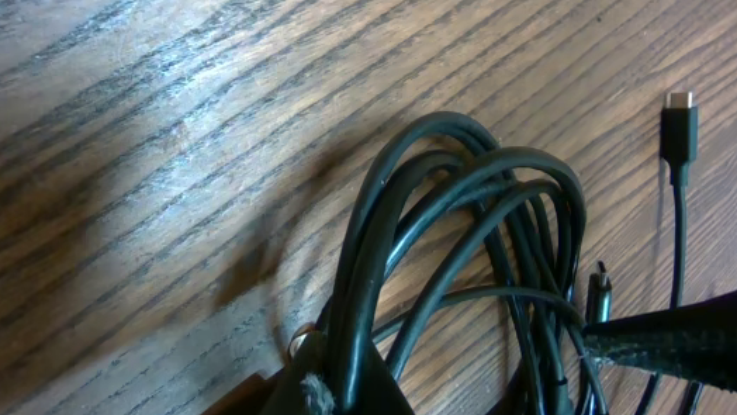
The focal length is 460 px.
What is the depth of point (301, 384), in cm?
6.9
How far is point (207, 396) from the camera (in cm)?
10.9
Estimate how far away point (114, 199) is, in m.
0.093
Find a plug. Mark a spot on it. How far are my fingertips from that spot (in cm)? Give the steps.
Where the fingertips would meet: at (341, 356), depth ≈ 9.5 cm
Plug: at (680, 109), depth ≈ 19.5 cm
Forward = object depth - fingertip depth = 19.5 - 9.5 = 10.0 cm
Right of the fingertips ≈ 14.5 cm
Down from the fingertips ≈ -7.1 cm
Straight-line distance = √(forward² + right² + down²) = √(10.0² + 14.5² + (-7.1)²) = 19.0 cm
